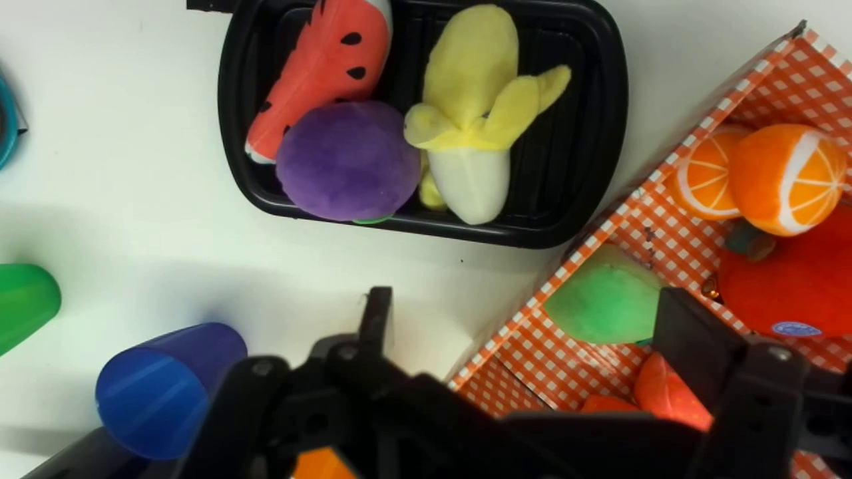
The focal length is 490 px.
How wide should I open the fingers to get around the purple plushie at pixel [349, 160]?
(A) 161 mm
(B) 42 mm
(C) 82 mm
C
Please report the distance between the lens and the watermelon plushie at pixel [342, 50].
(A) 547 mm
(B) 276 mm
B
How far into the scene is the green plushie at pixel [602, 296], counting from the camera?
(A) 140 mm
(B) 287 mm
B
